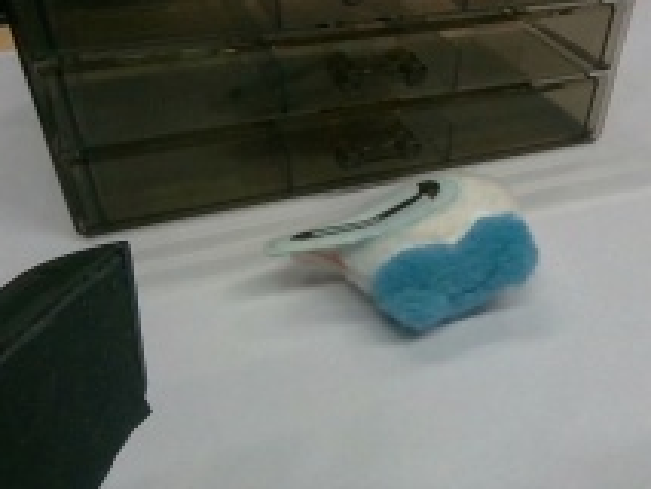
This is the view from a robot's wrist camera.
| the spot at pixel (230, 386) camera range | 20.4 cm. |
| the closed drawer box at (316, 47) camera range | 24.1 cm. |
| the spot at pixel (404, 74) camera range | 25.4 cm. |
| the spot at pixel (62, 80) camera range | 22.4 cm. |
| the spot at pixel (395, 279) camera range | 20.5 cm. |
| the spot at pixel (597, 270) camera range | 23.9 cm. |
